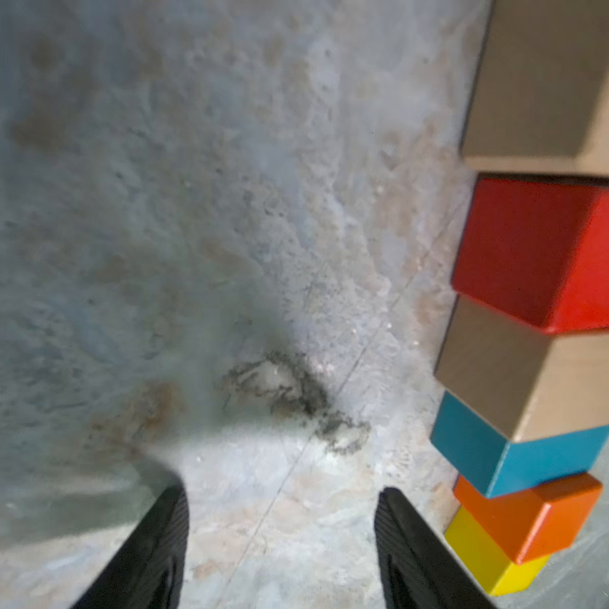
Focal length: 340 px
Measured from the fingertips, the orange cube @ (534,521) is 84 millimeters away.
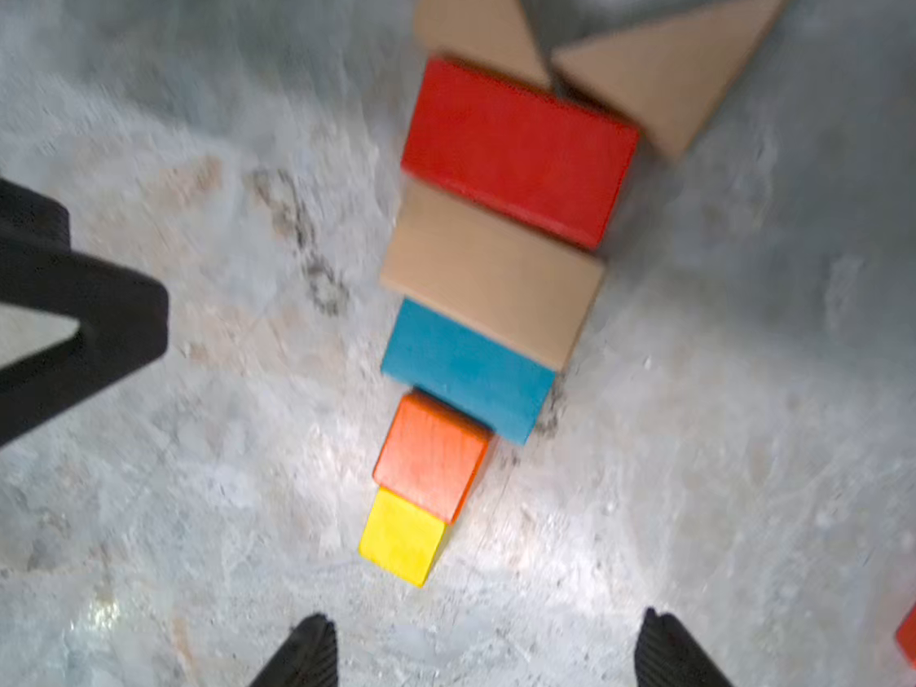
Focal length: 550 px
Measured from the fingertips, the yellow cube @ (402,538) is 86 millimeters away.
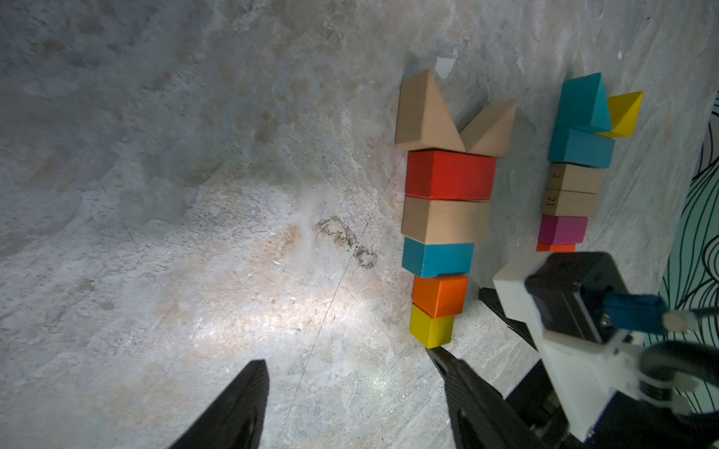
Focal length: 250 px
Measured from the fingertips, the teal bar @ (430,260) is 110 millimeters away.
